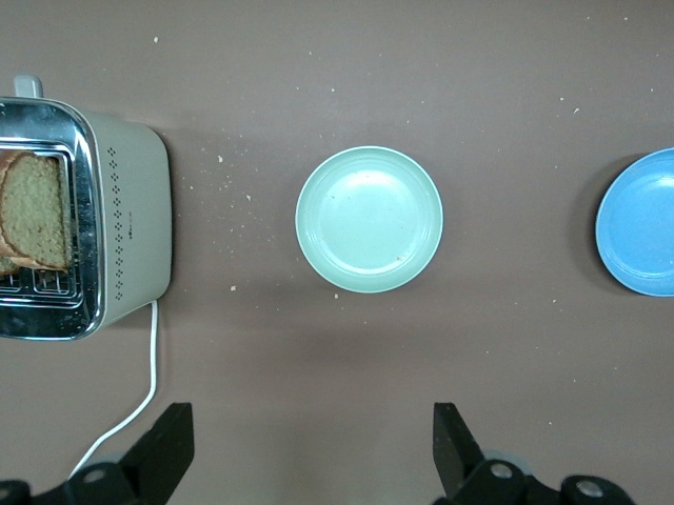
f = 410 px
Suppose the slice at (32, 199) stays put and the gripper edges right from the camera's view. Does the gap between them shrink?
A) yes
B) no
B) no
Someone sees this photo reflected in a mirror. Which half, right or left, should they look at to find the slice at (32, 199)?
A) left
B) right
B) right
Would it be wrong to say the gripper is to the left of the toaster at (113, 160) in the wrist camera image?
A) yes
B) no
A) yes
If the toaster at (113, 160) had to be moved to sit on the centre marker, should it go left or right?
A) left
B) right
B) right
